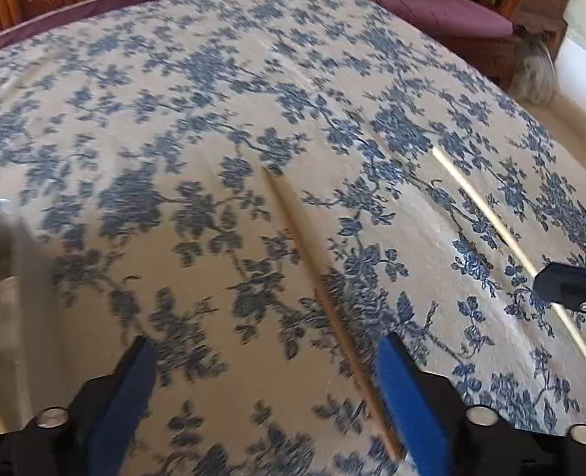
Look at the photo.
- Camera-to-spot at (465, 234) range?
1: 8.0 cm
2: 25.3 cm
3: 14.2 cm
- 2
- Could you work out the distance between the spot at (386, 27) and the spot at (372, 230)?
1: 78.9 cm
2: 38.6 cm
3: 161.5 cm
- 2
- How far does the spot at (519, 231) sit from the spot at (458, 468)?
1: 34.9 cm
2: 17.1 cm
3: 24.4 cm
- 3
- depth from camera for the spot at (425, 460)
1: 7.8 cm
2: 4.7 cm
- 1
- Quick one: depth of the spot at (386, 27)?
1: 47.9 cm
2: 17.1 cm
3: 80.4 cm
4: 28.6 cm
- 1
- From the camera's point of view, which is nearer: the spot at (458, 468) or the spot at (519, 231)?
1: the spot at (519, 231)
2: the spot at (458, 468)
- 2
- Give me the range from the camera to the spot at (372, 230).
1: 17.1 cm
2: 24.8 cm
- 2
